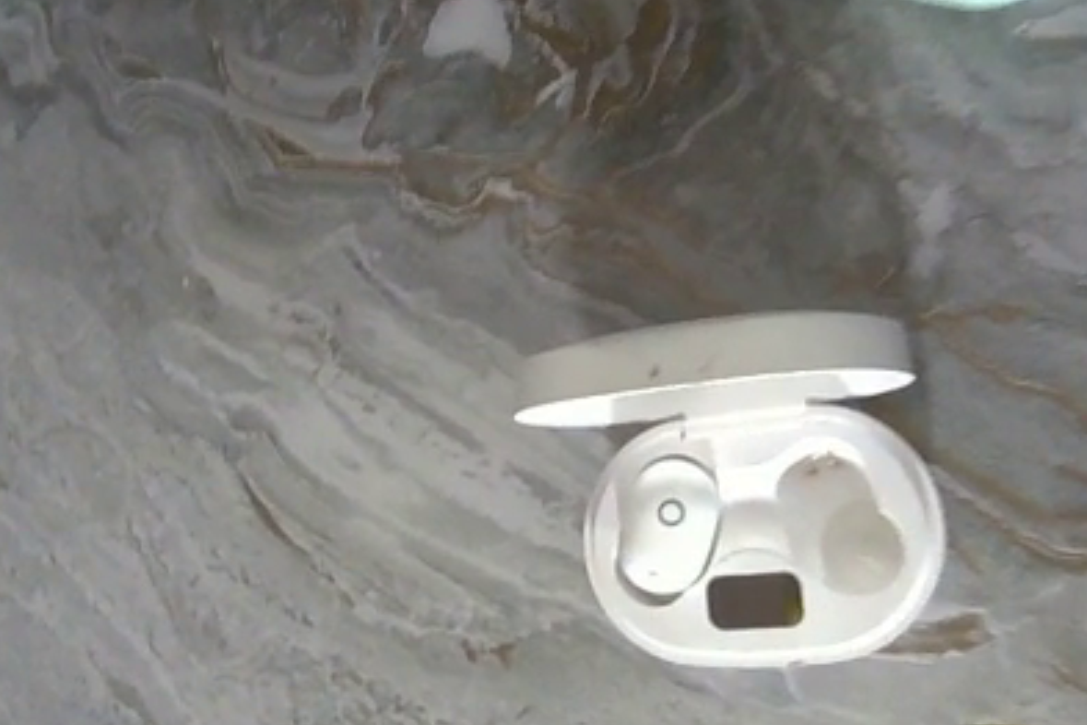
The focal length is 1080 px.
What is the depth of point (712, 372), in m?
0.14
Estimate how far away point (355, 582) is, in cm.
22.3
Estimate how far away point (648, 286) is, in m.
0.20
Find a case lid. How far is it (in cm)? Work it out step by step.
Pixel: (773, 361)
Edge pixels: (520, 388), (908, 345)
Size in the image = sqrt((908 - 520)**2 + (388 - 345)**2) = 390 px
Physical size ~ 5.6 cm
Distance = focal length * physical size / size in the image = 1080 * 5.6 / 390 = 15.5 cm
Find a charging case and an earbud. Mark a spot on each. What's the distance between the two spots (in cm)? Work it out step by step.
Charging case: pixel (828, 554), depth ~ 16.8 cm
Earbud: pixel (673, 499), depth ~ 17.7 cm
Difference across the image ~ 2.5 cm
Depth difference = 17.7 - 16.8 = 0.9 cm
Total distance = sqrt(difference across the image**2 + depth difference**2) = sqrt(2.5**2 + 0.9**2) = 2.7 cm
